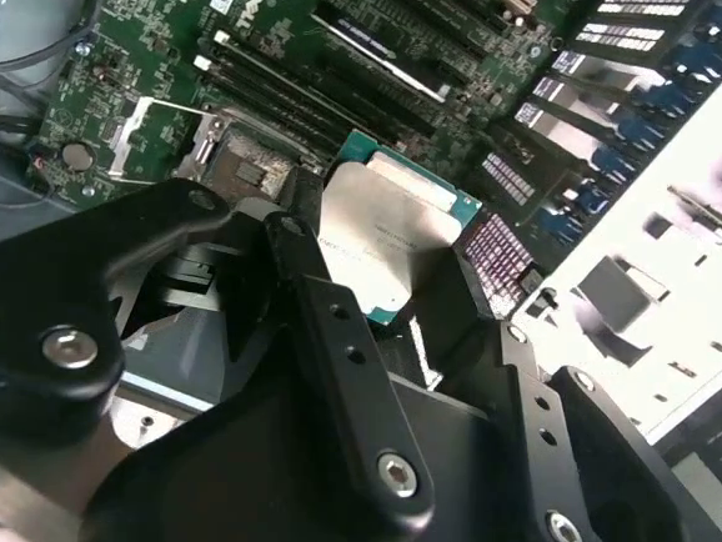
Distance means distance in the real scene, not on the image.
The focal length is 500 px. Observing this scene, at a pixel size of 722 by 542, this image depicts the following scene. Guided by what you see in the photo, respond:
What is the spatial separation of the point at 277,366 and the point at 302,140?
0.30 meters

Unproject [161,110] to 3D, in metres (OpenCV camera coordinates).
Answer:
(-0.142, -0.114, 0.344)

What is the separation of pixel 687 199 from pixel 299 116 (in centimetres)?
32.9

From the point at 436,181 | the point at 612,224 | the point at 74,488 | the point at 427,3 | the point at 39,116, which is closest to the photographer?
the point at 74,488

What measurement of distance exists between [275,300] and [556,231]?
226mm

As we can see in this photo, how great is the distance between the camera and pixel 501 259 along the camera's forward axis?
330 mm

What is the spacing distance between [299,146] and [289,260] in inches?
11.15

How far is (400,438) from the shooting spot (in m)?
0.07

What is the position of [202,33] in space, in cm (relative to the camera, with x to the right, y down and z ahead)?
(-10.6, -15.9, 32.2)

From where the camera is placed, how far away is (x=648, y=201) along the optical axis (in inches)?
9.47

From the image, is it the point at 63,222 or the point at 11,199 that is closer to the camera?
the point at 63,222

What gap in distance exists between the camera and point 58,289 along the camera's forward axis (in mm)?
67

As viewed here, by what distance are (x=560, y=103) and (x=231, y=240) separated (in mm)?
282

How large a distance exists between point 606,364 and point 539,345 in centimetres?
8.3

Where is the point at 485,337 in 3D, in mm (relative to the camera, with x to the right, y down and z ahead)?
(30, 16, 121)

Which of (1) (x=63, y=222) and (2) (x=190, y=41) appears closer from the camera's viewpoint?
(1) (x=63, y=222)

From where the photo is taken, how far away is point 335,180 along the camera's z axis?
136mm

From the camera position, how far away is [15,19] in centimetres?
31.8

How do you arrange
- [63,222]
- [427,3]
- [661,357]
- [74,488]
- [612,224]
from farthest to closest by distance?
[661,357] → [427,3] → [612,224] → [63,222] → [74,488]

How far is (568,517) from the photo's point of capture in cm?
7.1

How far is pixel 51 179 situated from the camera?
35.7 cm

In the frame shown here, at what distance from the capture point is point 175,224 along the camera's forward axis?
93 mm

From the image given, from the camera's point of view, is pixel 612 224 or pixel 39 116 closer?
pixel 612 224
